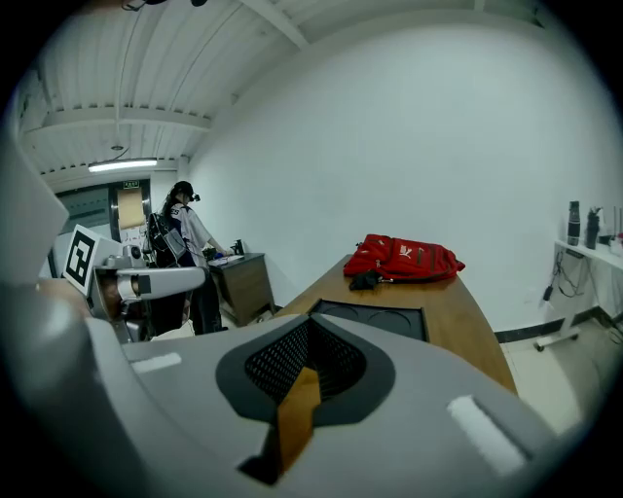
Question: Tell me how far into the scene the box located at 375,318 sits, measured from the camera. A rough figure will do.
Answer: Its depth is about 265 mm.

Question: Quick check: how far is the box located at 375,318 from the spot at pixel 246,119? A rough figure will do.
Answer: Around 1988 mm, point to point.

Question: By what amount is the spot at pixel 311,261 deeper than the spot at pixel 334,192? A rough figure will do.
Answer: My estimate is 244 mm.

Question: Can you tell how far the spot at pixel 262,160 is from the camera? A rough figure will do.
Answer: The spot at pixel 262,160 sits about 1227 mm away.

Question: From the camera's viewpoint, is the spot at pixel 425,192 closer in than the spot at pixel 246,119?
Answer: Yes.

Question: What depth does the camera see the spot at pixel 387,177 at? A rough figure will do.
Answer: Roughly 761 mm from the viewpoint.

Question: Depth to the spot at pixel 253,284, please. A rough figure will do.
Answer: I'd estimate 1414 mm.

